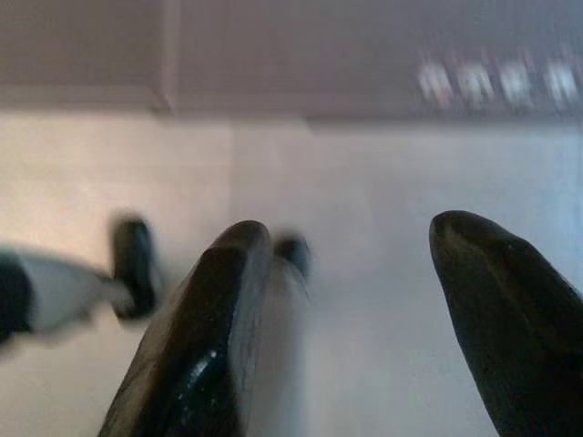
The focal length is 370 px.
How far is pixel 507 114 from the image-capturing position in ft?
1.889

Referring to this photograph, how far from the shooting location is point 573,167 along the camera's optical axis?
1.888 ft

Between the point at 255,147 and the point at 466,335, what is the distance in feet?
1.866

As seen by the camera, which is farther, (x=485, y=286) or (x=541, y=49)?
(x=541, y=49)

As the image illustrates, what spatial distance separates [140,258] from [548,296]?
62.9 centimetres

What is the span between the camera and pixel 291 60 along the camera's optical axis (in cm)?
60.6

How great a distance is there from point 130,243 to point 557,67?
0.744 meters

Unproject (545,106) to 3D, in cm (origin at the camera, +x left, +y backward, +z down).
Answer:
(-40.2, -56.9, -16.1)

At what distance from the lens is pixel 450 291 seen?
3.46 inches

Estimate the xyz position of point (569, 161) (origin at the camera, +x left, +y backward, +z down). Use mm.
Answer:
(-446, -575, -74)

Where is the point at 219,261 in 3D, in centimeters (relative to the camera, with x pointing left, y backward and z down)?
(1.4, -6.9, 1.0)

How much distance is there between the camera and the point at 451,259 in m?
0.086

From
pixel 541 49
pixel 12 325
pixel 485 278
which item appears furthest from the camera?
pixel 541 49

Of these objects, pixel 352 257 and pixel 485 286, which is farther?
pixel 352 257

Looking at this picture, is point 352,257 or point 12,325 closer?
point 12,325

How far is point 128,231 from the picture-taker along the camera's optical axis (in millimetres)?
617

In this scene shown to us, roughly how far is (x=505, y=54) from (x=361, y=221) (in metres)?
0.347

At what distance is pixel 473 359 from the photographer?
0.255ft

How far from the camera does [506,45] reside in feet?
1.868

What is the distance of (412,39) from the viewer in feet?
1.919

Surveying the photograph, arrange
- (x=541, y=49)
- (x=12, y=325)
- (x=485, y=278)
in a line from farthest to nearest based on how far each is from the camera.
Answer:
(x=541, y=49) > (x=12, y=325) > (x=485, y=278)

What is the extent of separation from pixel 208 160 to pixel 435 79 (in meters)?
0.401

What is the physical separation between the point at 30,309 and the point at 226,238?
0.369 m
